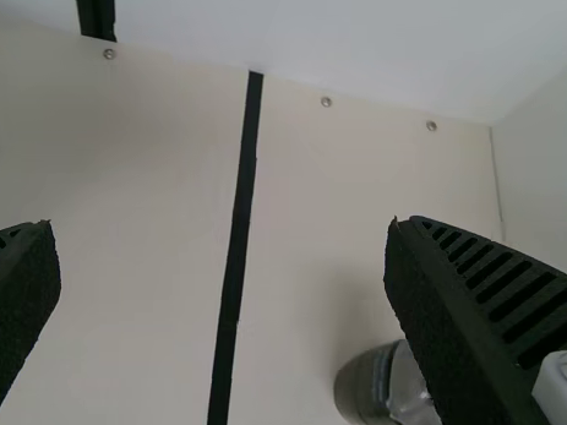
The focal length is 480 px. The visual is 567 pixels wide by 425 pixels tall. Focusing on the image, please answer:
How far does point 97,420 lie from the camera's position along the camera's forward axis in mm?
392

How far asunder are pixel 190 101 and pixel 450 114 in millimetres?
329

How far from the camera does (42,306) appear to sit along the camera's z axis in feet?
0.342

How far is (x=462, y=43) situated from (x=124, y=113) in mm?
364

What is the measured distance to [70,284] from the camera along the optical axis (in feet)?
1.391

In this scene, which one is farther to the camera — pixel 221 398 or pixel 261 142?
pixel 261 142

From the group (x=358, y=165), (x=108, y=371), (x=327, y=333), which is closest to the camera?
(x=108, y=371)

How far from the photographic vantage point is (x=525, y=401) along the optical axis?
0.065 meters

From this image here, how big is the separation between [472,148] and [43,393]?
1.785 feet

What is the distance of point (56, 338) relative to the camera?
15.95 inches

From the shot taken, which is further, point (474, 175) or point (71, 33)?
point (474, 175)

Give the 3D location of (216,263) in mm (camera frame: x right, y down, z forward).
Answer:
(-66, 50, 469)

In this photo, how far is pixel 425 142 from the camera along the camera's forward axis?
0.600m

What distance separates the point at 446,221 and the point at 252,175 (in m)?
0.231

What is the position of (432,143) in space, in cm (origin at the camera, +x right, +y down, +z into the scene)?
(18.4, -8.5, 60.2)

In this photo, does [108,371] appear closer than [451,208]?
Yes

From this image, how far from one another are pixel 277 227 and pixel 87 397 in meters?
0.236

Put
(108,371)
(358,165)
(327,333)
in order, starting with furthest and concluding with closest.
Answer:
1. (358,165)
2. (327,333)
3. (108,371)

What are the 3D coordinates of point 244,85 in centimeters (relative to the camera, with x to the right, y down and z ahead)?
(-4.6, -14.9, 55.7)

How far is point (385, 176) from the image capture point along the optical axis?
564mm

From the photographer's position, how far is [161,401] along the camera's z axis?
0.411 m

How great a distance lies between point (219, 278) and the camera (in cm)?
46.5

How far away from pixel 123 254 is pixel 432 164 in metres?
0.373
